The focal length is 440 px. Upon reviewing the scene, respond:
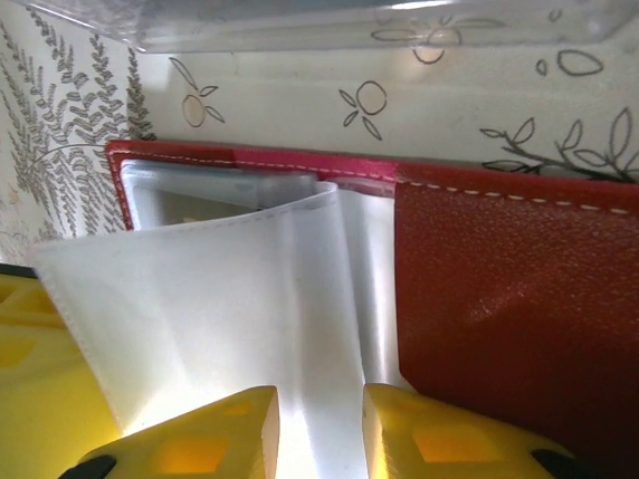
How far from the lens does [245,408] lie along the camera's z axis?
7.9 centimetres

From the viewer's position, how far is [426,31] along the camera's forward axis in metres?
0.064

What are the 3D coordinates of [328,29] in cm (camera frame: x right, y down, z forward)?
(0.2, -3.6, 7.4)

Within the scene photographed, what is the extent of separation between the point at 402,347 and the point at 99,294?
0.193ft

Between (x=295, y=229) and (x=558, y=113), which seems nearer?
(x=558, y=113)

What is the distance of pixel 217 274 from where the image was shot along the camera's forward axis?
0.088 metres

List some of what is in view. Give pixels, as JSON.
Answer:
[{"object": "clear sleeve", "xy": [235, 296]}]

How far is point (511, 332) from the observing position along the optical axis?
0.225 feet

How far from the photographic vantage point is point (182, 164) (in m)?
0.111

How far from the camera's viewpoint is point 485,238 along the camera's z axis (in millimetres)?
66

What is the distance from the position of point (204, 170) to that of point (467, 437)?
7.8 cm

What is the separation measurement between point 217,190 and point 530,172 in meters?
0.066

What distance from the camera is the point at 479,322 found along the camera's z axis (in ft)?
0.235

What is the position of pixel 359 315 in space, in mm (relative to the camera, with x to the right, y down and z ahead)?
(8, 16, 91)

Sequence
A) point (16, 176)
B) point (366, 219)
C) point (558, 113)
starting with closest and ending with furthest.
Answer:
point (558, 113)
point (366, 219)
point (16, 176)

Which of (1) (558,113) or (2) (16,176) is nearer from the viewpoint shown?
(1) (558,113)

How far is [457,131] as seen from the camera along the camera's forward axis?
6.6 centimetres

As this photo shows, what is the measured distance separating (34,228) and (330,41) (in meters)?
0.228
